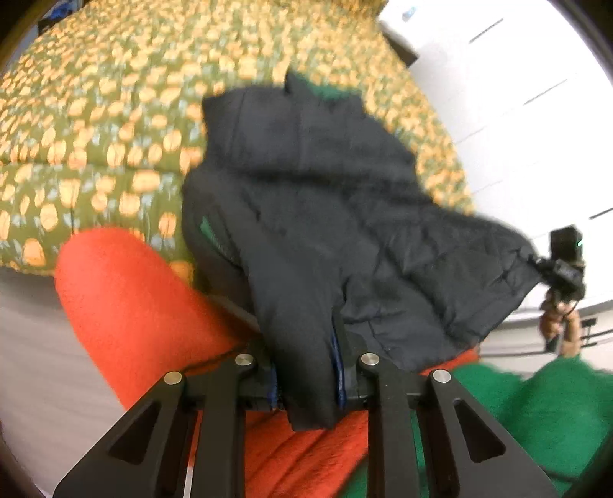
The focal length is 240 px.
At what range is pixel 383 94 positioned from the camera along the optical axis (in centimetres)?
62.7

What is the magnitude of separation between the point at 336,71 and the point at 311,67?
3.63 inches

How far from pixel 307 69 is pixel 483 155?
1.297m

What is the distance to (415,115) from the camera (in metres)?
0.668

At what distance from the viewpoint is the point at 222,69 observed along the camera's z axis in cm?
38.2

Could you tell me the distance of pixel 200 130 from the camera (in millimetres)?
331

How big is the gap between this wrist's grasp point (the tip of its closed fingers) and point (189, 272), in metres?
0.226

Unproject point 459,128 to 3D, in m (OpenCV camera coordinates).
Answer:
(1.106, -0.900, 1.246)

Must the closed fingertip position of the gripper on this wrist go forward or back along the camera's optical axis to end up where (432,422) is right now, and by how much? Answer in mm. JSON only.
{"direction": "back", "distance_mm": 82}

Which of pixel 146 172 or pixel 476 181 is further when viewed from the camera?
pixel 476 181

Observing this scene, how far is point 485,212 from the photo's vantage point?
1148 millimetres

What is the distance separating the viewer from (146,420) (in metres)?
0.044

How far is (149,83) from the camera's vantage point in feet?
0.971

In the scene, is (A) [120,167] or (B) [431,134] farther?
(B) [431,134]

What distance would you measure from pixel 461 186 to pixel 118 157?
3.134ft

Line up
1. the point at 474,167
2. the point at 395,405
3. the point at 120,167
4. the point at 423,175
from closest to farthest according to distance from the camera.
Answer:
the point at 395,405 < the point at 120,167 < the point at 423,175 < the point at 474,167

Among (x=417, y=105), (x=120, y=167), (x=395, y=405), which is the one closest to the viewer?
(x=395, y=405)

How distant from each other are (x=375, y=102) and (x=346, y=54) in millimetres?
254

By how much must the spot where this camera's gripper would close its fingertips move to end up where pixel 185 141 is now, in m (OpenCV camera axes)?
(-0.191, -0.216, 0.183)

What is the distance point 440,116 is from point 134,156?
6.401 feet

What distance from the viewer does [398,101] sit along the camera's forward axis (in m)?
0.649

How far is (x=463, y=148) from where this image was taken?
48.86 inches

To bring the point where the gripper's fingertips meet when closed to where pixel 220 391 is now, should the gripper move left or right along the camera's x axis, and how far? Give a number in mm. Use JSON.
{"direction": "left", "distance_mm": 25}

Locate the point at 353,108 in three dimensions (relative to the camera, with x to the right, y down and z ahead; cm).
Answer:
(11.7, -34.6, 47.7)

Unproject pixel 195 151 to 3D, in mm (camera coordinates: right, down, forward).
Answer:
(-171, -163, 321)

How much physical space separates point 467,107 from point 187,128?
1.789 meters

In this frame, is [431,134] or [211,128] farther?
[431,134]
